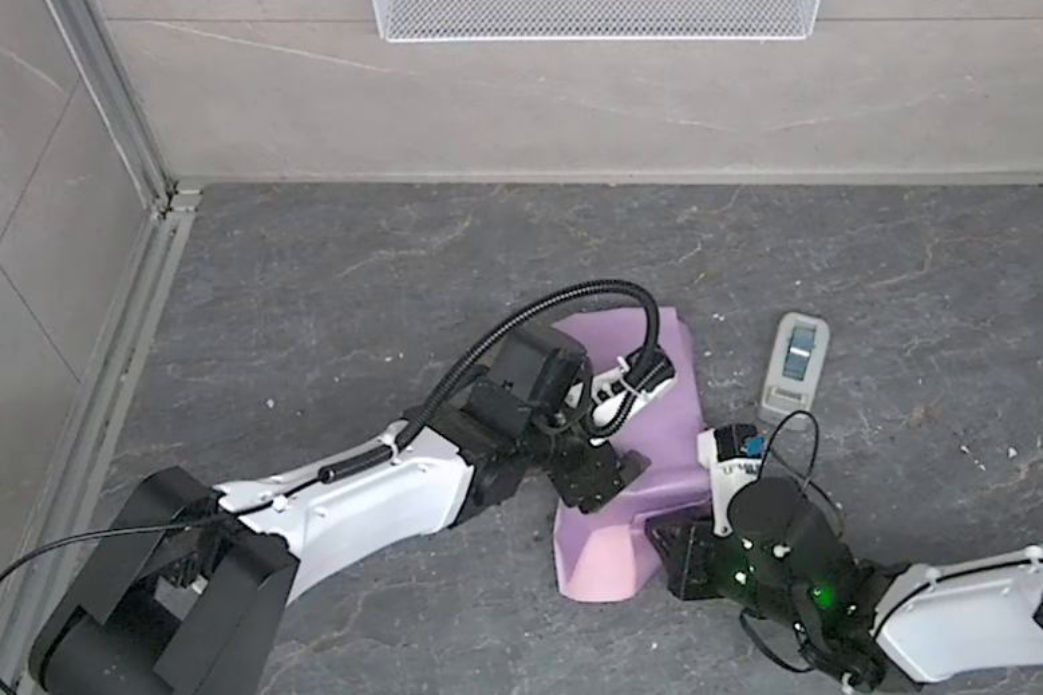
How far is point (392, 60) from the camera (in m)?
1.139
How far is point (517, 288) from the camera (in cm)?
112.2
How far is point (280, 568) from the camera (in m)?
0.467
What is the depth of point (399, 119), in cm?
119.0
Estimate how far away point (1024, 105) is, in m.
1.186
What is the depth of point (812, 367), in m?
1.010
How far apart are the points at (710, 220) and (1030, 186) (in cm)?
42.4
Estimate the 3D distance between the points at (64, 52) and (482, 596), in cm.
73.7
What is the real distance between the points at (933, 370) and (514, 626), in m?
0.523
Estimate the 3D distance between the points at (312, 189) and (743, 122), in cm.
54.3
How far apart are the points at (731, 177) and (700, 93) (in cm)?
13.3
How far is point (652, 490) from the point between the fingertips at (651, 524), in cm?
4.6
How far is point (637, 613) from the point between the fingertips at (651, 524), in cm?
8.0
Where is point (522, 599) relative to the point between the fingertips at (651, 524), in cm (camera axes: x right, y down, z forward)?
-11.9, 6.6, -1.0
